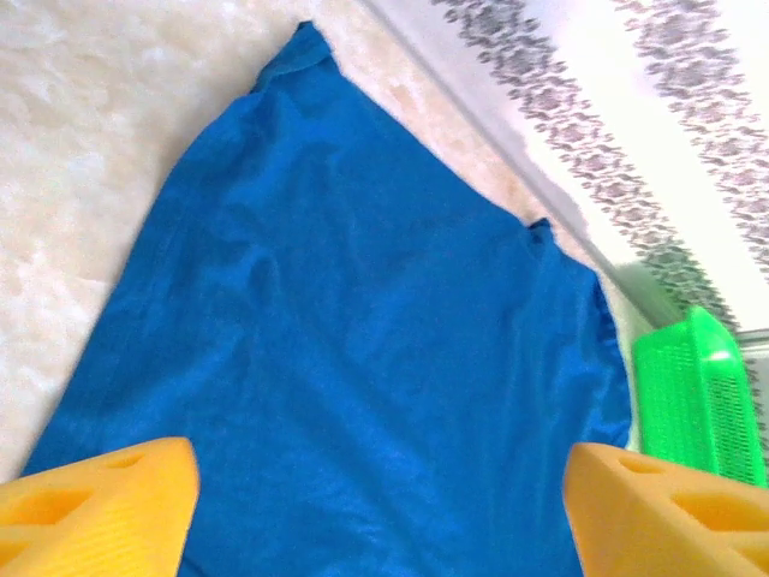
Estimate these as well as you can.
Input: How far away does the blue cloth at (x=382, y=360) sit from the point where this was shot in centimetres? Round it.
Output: around 38cm
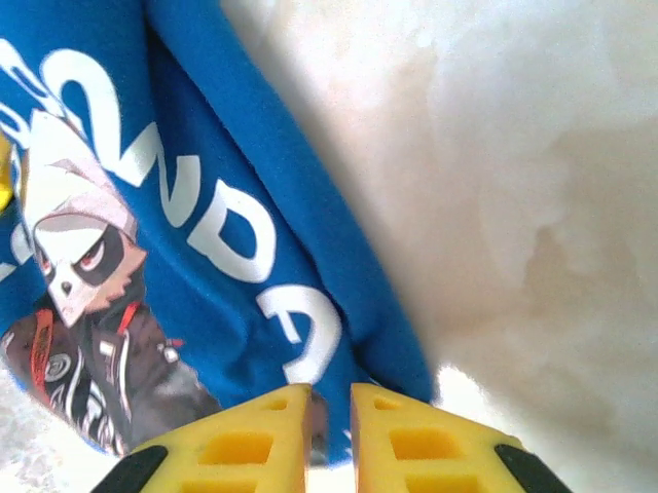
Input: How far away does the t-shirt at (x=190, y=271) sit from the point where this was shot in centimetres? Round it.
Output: around 11cm
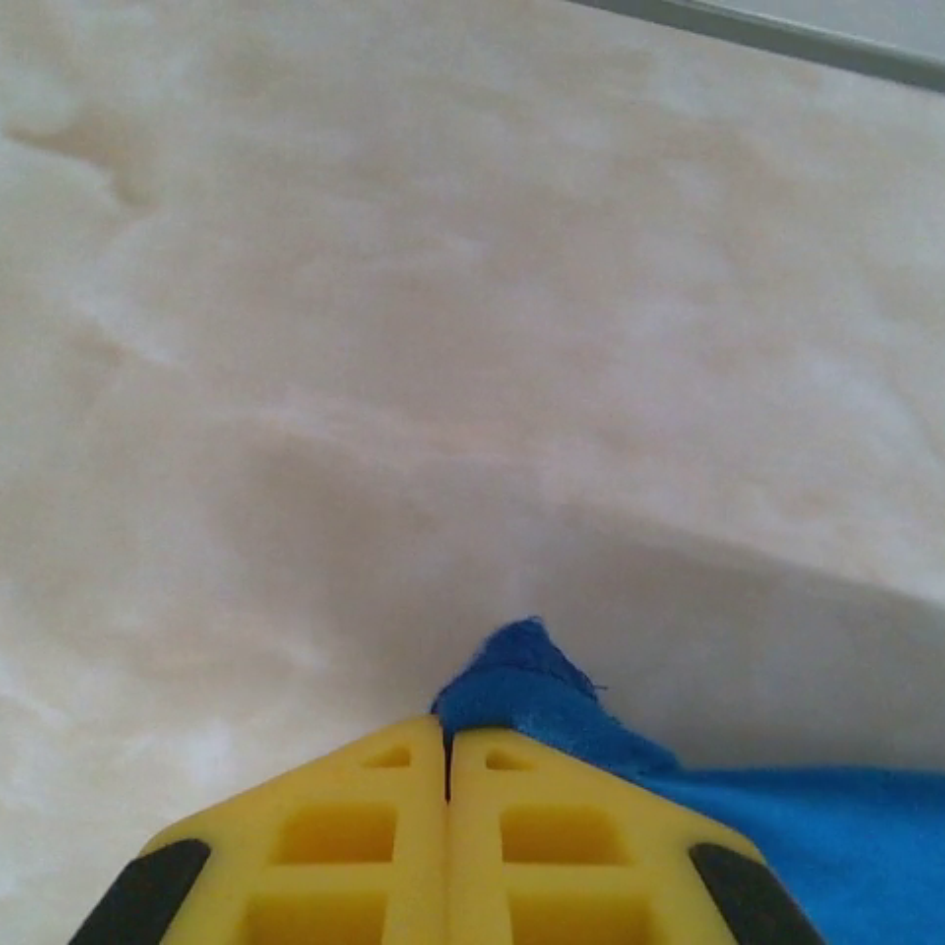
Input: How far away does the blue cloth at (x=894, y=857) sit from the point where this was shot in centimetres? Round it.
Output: around 11cm
